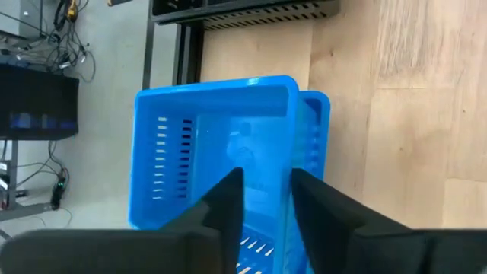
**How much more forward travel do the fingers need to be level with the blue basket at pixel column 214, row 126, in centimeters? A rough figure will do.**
About 12 cm.

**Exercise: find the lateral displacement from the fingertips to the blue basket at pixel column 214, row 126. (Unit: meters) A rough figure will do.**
Left by 0.04 m.

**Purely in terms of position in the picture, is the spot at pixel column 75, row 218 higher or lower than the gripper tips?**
Lower.

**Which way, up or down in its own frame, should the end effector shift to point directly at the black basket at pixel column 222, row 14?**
Up.

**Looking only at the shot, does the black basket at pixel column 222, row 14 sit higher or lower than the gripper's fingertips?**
Higher.

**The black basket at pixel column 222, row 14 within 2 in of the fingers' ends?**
No.

